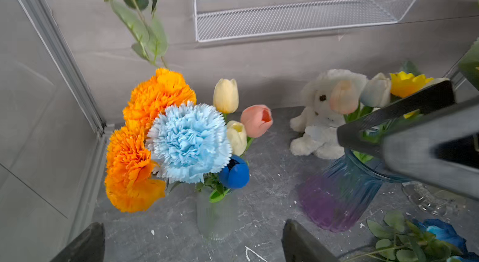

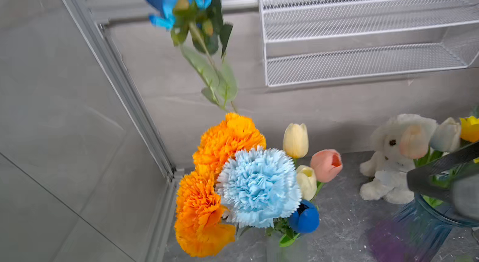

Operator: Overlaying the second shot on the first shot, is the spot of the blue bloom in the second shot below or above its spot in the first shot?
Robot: below
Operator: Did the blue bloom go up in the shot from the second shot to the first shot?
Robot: yes
